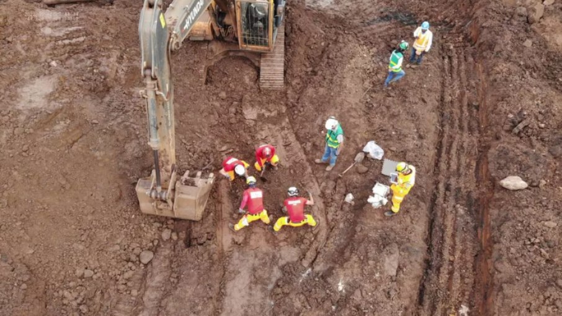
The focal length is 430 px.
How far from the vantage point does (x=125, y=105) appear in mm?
9844

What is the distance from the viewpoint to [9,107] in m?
8.99

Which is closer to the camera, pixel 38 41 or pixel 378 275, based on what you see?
pixel 378 275

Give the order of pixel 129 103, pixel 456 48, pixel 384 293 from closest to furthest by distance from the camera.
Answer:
pixel 384 293, pixel 129 103, pixel 456 48

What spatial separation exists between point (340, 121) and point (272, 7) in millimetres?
3168

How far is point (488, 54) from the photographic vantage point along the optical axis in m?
11.6

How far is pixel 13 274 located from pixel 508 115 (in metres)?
10.8

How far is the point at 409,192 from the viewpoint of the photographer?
9219mm

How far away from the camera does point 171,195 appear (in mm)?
7645

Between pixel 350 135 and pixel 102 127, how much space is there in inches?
223

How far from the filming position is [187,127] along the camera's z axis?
33.0 feet

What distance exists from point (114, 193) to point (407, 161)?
6.38 m

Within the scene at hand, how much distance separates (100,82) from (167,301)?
17.8 ft

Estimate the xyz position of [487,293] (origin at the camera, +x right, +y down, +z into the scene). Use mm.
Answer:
(3799, 2490, 7883)

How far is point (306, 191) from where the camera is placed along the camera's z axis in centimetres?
953

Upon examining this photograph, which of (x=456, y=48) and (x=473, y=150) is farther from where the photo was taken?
(x=456, y=48)

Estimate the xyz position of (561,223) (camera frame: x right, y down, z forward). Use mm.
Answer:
(5385, 1249, 8211)

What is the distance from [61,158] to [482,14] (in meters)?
11.7

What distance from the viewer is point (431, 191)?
9.45 meters

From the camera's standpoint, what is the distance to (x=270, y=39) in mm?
10477

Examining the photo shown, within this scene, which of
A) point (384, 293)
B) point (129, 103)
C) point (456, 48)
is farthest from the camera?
point (456, 48)

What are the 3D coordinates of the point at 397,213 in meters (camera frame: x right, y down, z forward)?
(2.44, 1.16, 8.93)
